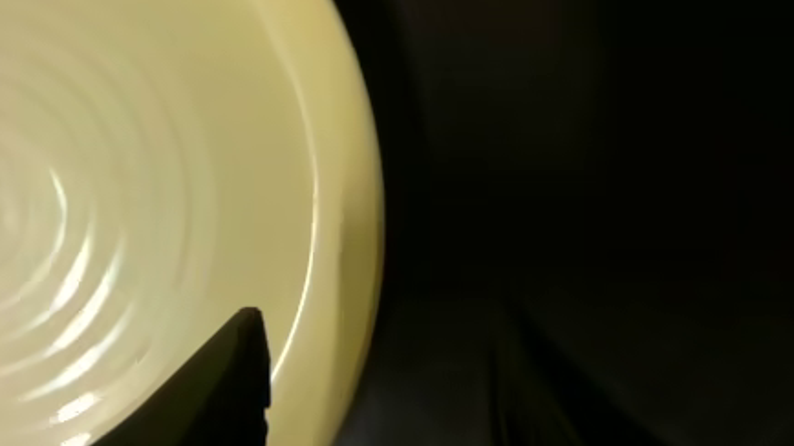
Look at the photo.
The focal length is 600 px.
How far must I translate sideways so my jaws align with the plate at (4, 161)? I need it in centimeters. Left 7.8 cm.
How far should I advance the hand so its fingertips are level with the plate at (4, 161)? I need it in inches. 1.6 in.
